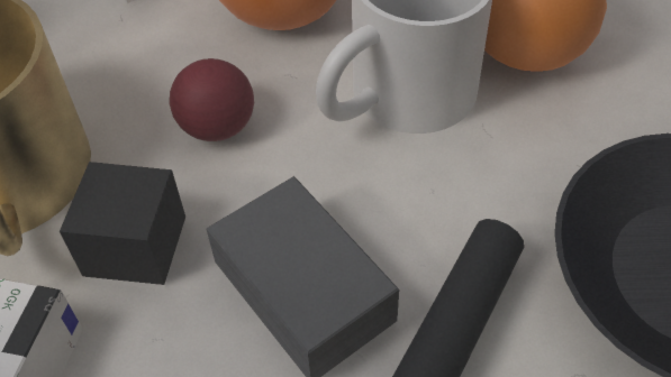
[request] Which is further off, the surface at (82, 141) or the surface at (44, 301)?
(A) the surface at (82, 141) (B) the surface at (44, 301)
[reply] A
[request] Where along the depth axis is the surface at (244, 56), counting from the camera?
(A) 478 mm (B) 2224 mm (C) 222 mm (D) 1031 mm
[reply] A
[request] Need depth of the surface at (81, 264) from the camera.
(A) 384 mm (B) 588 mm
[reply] A
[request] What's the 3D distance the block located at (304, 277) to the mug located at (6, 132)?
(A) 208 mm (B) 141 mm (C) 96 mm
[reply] B
